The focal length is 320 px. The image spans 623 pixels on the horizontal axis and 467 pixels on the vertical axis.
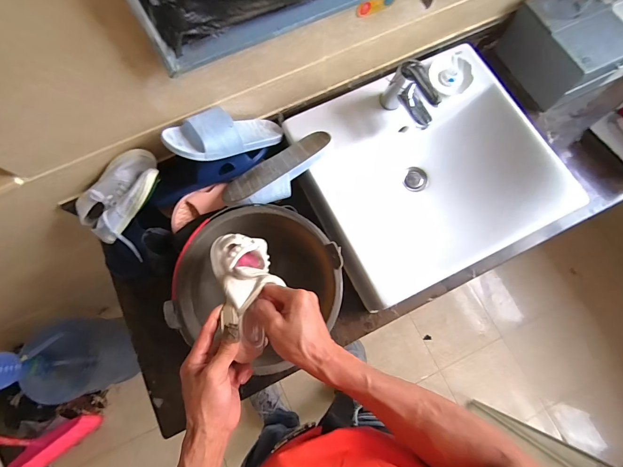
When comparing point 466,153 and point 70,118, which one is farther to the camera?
point 466,153

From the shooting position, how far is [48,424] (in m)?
1.206

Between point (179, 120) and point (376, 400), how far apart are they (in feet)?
1.914

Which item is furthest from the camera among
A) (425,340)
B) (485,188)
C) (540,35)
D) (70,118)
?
(425,340)

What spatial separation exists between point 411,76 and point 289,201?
380mm

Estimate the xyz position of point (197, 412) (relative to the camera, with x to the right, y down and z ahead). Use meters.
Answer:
(-0.126, 0.198, 0.357)

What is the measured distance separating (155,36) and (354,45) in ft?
1.303

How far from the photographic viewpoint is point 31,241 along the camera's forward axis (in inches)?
37.01

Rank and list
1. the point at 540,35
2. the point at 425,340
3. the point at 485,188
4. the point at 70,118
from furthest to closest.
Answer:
the point at 425,340
the point at 540,35
the point at 485,188
the point at 70,118

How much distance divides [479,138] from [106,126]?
0.753m

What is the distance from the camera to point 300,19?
1.676 ft

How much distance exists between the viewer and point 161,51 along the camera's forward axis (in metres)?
0.456

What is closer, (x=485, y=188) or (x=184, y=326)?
(x=184, y=326)

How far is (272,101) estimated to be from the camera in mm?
694

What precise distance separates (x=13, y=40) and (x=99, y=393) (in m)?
1.307

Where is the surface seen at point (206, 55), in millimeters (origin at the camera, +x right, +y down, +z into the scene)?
(-160, -273, 495)

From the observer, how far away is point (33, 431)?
1.226 metres

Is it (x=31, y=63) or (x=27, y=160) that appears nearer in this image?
(x=31, y=63)

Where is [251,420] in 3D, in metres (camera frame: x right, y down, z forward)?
(-0.234, 0.729, 1.258)

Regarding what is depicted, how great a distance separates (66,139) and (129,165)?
10.2cm

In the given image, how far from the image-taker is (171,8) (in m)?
0.410

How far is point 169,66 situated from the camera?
477mm

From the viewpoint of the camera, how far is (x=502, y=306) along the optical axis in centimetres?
140.1
